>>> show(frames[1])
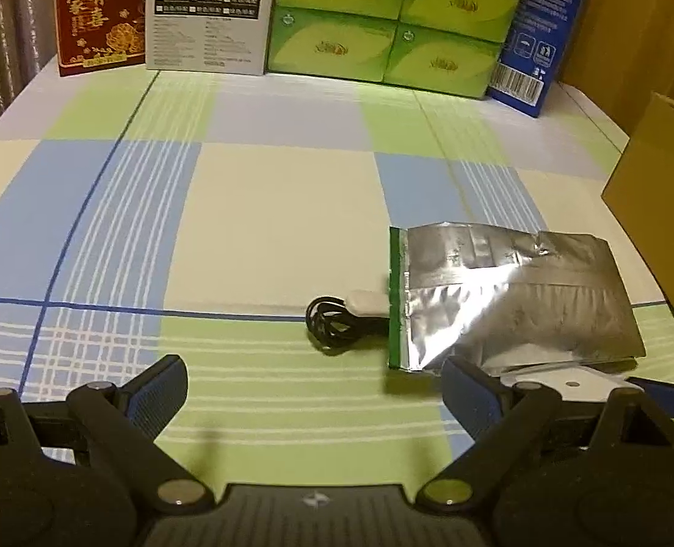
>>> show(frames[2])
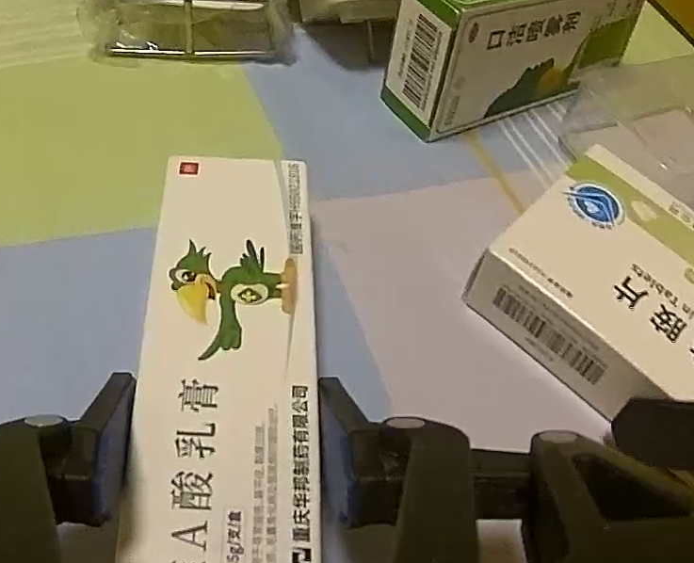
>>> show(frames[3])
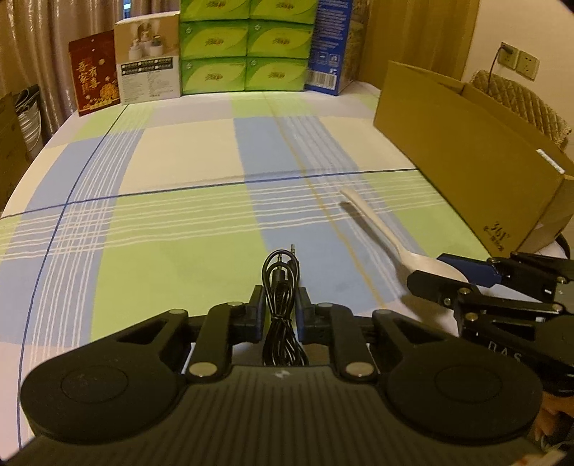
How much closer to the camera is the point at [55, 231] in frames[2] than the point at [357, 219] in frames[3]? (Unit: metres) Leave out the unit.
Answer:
0.058
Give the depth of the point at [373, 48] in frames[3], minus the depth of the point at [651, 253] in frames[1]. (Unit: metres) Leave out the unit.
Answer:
0.264
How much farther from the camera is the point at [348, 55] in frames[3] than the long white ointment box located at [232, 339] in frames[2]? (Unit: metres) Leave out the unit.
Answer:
0.342
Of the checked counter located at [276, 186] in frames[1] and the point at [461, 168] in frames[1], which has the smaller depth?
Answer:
checked counter located at [276, 186] in frames[1]
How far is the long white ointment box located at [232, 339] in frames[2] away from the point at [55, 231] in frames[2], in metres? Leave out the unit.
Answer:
0.073
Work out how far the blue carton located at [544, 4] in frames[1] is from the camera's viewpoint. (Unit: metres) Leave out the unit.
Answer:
0.405
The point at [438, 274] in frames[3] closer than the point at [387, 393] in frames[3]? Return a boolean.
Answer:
false
